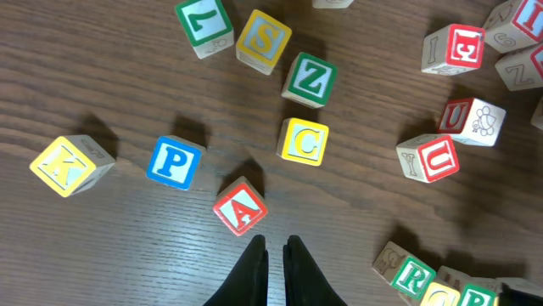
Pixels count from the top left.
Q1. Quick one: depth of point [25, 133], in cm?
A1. 20.2 centimetres

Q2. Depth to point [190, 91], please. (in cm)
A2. 21.5 centimetres

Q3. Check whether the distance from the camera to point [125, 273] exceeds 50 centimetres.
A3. nope

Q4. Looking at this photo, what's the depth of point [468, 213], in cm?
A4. 25.3 centimetres

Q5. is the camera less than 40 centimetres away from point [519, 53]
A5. yep

